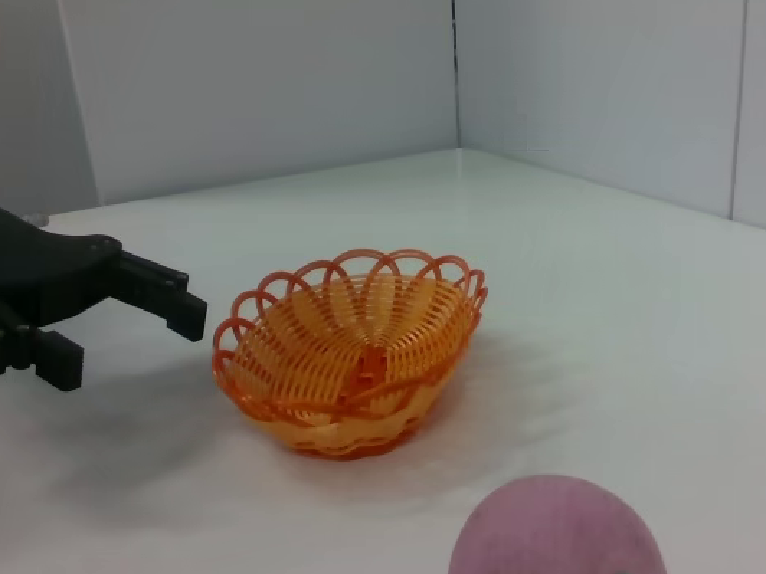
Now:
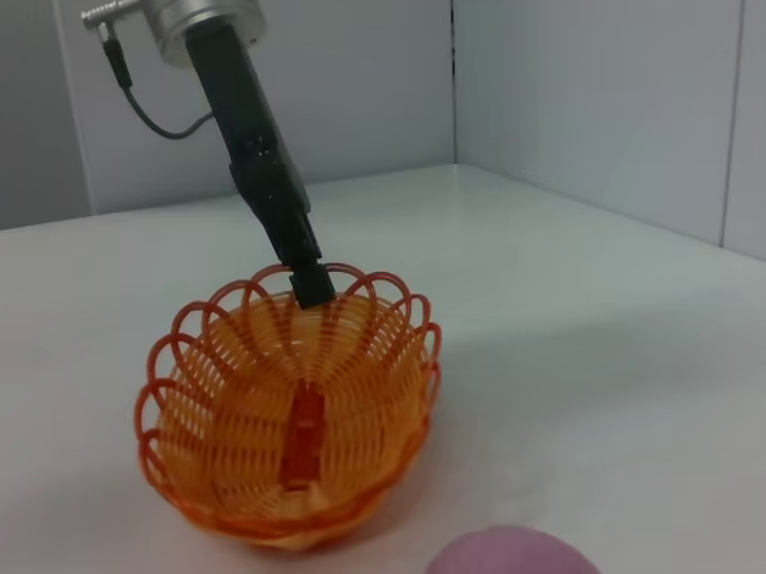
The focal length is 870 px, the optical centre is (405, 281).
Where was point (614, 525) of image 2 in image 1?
[643, 483]
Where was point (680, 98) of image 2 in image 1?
[686, 73]
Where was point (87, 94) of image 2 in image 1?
[93, 85]
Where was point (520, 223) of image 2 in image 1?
[528, 203]
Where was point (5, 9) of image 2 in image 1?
[8, 2]
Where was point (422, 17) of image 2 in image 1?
[424, 2]
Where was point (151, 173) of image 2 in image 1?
[159, 163]
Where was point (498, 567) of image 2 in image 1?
[543, 514]
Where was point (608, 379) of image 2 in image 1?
[627, 347]
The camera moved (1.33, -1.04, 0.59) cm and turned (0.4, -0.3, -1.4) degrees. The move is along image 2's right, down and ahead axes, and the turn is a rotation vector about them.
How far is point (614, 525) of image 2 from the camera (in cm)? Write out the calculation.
Same point in image 1: (643, 483)
Lens distortion: small
Corrected for the turn = (643, 483) rotated by (-0.4, 0.3, 1.4) degrees = (643, 496)
Disparity in x = 643 - 614 = 29 px
Pixels from centre = 643 - 405 = 238 px
Depth = (focal length * move right - pixels from centre * move ahead) / disparity = (870 * 1.33 - 238 * 0.59) / 29 = (1157.1 - 140.42) / 29 = 1016.68 / 29 = 35.1 cm
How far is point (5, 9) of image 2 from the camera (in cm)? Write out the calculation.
Same point in image 1: (8, 2)
Lens distortion: small
Corrected for the turn = (8, 2) rotated by (-0.4, 0.3, 1.4) degrees = (21, 0)
Disparity in x = 21 - 5 = 16 px
Pixels from centre = 21 - 405 = -384 px
Depth = (focal length * move right - pixels from centre * move ahead) / disparity = (870 * 1.33 - (-384) * 0.59) / 16 = (1157.1 - (-226.56)) / 16 = 1383.66 / 16 = 86.5 cm
